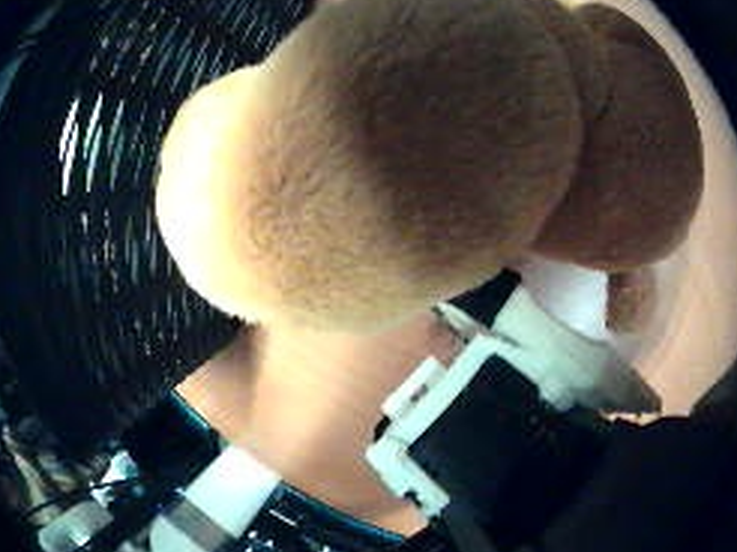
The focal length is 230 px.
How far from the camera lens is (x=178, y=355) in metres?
0.096

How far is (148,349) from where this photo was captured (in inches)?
2.93

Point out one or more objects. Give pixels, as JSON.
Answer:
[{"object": "black wire-mesh container", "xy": [100, 196]}, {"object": "brown plush toy", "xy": [396, 154]}]

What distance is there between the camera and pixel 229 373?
6.79 inches

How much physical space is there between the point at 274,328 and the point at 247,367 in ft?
0.184

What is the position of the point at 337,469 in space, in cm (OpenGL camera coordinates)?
(-2.5, -17.7, -16.4)

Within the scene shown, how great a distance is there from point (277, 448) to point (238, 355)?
113mm

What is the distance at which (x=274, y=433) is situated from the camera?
176 mm

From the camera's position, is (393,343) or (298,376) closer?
(393,343)

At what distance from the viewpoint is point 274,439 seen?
0.585 feet

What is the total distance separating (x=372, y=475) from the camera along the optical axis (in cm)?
15.5

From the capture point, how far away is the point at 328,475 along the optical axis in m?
0.170

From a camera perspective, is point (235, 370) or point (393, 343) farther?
point (235, 370)

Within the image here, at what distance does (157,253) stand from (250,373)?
130 millimetres

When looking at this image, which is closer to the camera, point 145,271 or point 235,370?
point 145,271

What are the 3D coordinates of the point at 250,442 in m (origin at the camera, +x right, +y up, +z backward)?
(-0.130, -0.188, -0.195)

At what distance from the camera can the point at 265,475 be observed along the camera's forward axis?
0.222 m

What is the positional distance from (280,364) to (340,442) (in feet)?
0.265
